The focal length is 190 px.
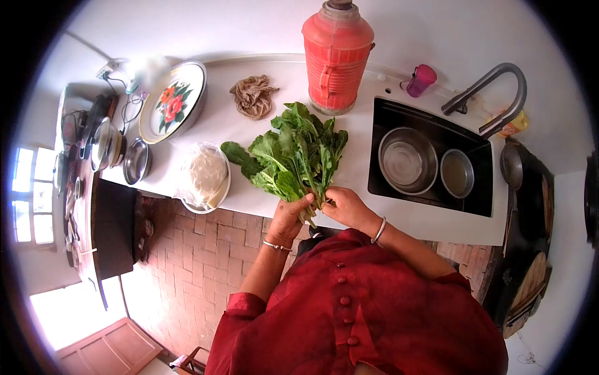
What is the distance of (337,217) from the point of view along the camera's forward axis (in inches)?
14.87

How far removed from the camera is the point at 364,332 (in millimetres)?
163

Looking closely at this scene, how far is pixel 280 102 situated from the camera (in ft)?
1.93

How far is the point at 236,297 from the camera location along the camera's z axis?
1.101 ft

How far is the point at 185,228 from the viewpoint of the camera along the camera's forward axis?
53.18 inches

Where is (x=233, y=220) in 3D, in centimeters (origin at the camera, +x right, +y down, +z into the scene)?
(-54.3, 15.3, 132.4)

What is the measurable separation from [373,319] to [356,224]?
0.21 metres

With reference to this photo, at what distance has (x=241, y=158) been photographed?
0.58 meters

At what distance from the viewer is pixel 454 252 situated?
985 mm

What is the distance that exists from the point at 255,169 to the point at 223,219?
0.93 metres

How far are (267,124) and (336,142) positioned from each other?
23.6 cm

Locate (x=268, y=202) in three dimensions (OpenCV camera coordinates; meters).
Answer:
(-0.119, 0.009, 0.578)

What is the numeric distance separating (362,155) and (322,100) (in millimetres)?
208

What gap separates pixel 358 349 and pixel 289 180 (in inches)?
13.24

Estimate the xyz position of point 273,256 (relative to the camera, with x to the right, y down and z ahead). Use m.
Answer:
(-0.070, 0.118, 0.383)

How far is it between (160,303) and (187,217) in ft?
3.54

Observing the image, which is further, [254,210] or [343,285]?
[254,210]

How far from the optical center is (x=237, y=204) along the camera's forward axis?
571mm

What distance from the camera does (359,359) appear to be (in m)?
0.13
